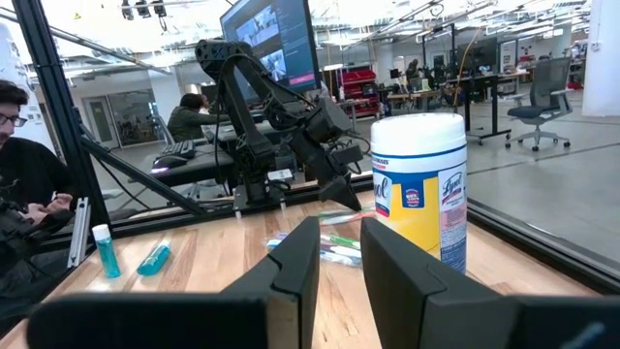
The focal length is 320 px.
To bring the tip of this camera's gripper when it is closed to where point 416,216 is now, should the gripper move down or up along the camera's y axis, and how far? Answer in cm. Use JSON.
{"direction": "down", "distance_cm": 2.7}

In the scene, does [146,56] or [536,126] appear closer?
[536,126]

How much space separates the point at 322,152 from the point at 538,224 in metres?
2.337

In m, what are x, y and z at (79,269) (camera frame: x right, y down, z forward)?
(-0.434, 0.176, 0.590)

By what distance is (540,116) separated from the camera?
3924mm

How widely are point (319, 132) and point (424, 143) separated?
290 mm

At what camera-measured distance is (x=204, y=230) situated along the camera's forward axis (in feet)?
2.277

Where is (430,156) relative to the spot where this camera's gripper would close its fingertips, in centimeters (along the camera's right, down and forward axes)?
(11.7, -3.9, 22.4)

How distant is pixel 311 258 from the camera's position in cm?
7.6

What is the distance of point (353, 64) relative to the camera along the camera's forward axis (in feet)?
17.531

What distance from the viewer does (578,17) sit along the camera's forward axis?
4980mm

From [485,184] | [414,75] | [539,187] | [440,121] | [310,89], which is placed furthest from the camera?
[414,75]

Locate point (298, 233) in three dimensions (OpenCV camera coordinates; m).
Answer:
(-0.003, 0.016, 0.091)

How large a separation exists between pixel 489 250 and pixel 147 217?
0.730m

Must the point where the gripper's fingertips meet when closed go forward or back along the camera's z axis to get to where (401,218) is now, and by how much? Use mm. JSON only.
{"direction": "forward", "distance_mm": 253}

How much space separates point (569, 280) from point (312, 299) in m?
0.442

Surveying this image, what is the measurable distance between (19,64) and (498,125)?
652.6 centimetres

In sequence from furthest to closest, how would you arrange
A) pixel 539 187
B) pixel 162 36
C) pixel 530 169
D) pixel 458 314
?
pixel 162 36 → pixel 530 169 → pixel 539 187 → pixel 458 314

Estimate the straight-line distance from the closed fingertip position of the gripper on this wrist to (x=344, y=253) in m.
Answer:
0.406

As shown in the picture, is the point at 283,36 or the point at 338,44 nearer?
the point at 283,36

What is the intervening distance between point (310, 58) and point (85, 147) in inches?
26.95

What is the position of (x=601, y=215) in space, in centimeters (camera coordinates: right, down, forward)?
(210.4, 28.7, 225.9)

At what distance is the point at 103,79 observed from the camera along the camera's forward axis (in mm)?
4683

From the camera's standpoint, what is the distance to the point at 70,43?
4.457 m

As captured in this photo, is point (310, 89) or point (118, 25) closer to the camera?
point (310, 89)

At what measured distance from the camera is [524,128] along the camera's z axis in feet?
15.709

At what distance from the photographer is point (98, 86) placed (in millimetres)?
4683
